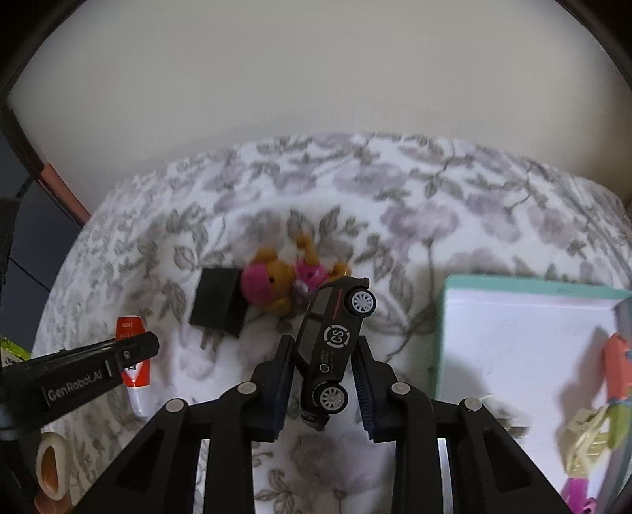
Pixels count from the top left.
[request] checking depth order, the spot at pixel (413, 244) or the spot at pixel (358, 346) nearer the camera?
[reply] spot at pixel (358, 346)
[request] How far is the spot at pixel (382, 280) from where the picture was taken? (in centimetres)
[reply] 18.1
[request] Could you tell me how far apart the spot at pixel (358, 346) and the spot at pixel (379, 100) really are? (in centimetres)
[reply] 31.5
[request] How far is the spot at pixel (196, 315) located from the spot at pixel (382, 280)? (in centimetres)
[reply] 14.8
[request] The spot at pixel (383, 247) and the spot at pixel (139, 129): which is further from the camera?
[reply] spot at pixel (139, 129)
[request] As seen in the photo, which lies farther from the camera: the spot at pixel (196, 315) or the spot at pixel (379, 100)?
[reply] spot at pixel (379, 100)
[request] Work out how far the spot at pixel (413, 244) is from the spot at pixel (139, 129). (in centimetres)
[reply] 63.6
